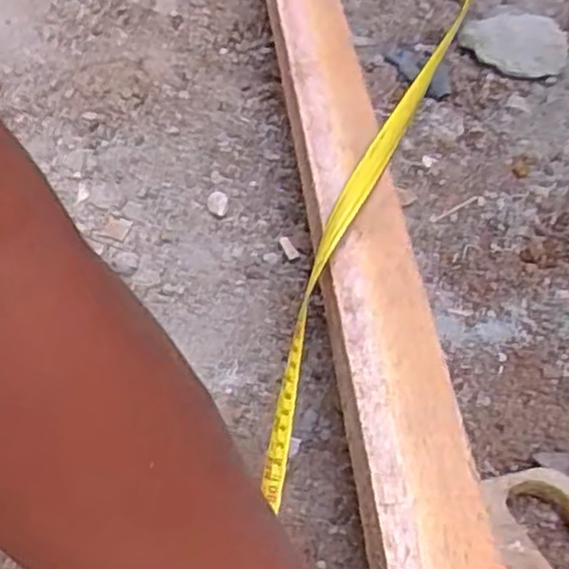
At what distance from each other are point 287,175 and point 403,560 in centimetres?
36.7

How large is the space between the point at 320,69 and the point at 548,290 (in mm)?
244

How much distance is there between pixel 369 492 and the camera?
1.266 ft

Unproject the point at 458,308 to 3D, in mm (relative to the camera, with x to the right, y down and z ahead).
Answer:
(128, 19, 565)

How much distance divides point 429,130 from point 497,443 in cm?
30.8

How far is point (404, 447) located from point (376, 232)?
0.159 meters

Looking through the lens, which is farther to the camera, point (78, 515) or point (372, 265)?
point (372, 265)

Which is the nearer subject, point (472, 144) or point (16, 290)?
point (16, 290)

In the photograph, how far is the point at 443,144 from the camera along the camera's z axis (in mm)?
675

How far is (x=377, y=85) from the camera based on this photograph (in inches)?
28.27

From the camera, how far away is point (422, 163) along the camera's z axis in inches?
26.10

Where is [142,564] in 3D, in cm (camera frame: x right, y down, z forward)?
(-3.9, 7.7, 19.4)

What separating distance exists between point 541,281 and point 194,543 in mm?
442

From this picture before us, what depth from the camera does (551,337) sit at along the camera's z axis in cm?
54.4

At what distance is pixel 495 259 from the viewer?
23.35 inches

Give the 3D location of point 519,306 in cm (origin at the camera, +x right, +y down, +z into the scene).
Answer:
(17.1, 1.7, 56.2)

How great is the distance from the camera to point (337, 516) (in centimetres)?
46.1

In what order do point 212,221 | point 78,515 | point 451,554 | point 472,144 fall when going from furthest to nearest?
point 472,144 > point 212,221 > point 451,554 > point 78,515

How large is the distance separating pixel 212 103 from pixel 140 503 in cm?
55.5

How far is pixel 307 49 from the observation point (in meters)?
0.610

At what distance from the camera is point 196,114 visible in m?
0.685

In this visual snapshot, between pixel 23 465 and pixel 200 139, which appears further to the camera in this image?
pixel 200 139

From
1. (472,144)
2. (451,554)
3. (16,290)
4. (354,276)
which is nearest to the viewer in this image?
(16,290)
